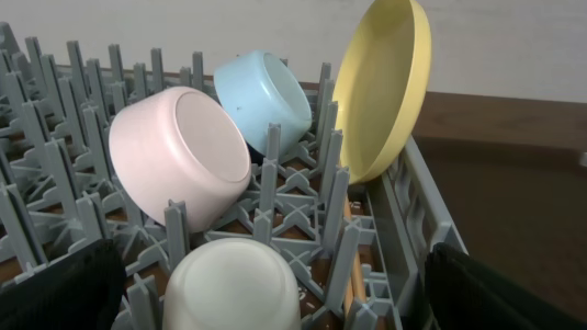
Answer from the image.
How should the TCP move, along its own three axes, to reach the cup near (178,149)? left: 2.6 inches, down: 1.8 inches, forward: 5.6 inches
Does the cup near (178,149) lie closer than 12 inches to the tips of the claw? yes
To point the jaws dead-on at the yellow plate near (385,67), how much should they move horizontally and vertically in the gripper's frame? right: 4.3 inches, down: 1.0 inches
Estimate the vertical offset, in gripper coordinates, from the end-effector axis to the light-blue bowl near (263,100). down: 1.9 inches
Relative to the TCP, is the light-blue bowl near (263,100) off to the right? no
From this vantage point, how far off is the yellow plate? ~13.9 inches
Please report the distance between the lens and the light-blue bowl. ~13.1 inches
